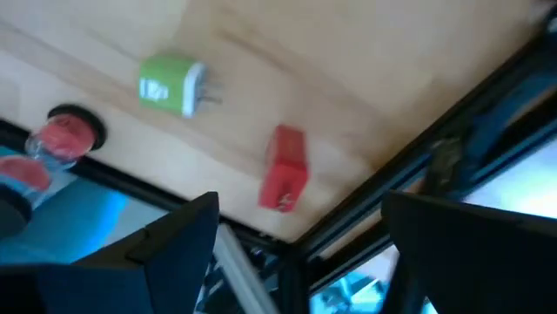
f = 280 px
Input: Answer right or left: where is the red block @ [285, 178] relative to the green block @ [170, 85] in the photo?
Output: Right.
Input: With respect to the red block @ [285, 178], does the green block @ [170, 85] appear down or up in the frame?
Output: Up.
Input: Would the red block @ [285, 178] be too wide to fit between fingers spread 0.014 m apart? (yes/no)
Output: Yes.
